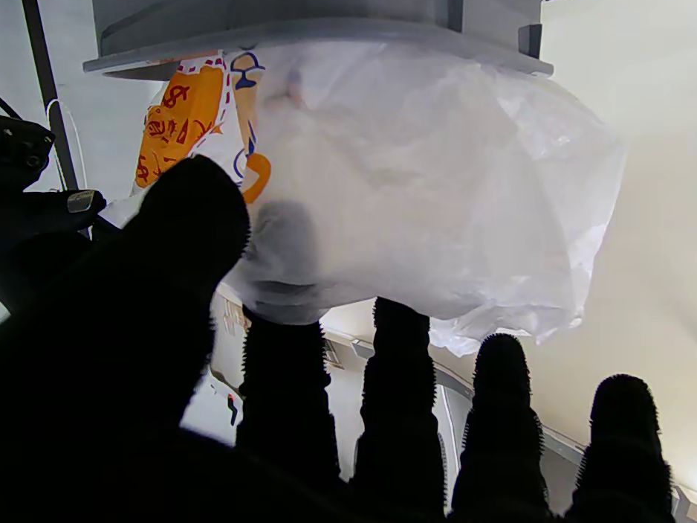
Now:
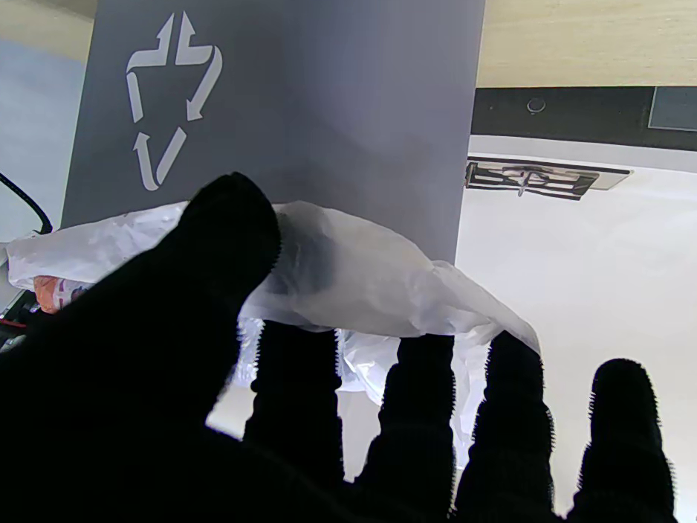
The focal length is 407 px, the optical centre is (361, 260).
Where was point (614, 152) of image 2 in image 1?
out of view
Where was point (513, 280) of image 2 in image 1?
[626, 90]
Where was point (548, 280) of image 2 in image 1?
[673, 80]
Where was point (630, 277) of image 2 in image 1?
out of view
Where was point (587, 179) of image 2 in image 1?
out of view
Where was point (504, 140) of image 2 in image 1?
out of view
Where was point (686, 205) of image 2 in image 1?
out of view
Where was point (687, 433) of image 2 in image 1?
out of view
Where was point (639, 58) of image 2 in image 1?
out of view
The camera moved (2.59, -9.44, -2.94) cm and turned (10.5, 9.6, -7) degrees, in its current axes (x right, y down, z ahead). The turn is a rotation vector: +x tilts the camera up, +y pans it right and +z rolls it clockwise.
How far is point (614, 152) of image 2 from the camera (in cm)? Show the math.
In image 1: out of view, so can't triangulate
Depth ≈ 49.9 cm
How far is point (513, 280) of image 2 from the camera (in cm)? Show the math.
In image 1: (626, 90)
Lens distortion: small
With the camera's turn undone = (626, 90) rotated by (-10.5, -9.6, 7) degrees = (540, 207)
Shift in y = 207 - 280 = -73 px
Pixels from centre = 207 - 260 = -53 px
Depth = (focal length · move down - pixels from centre · move ahead) / shift = (407 · (-9.44) - (-53) · (-2.94)) / (-73) = (-3842.08 - 155.82) / (-73) = -3997.9 / (-73) = 54.8 cm
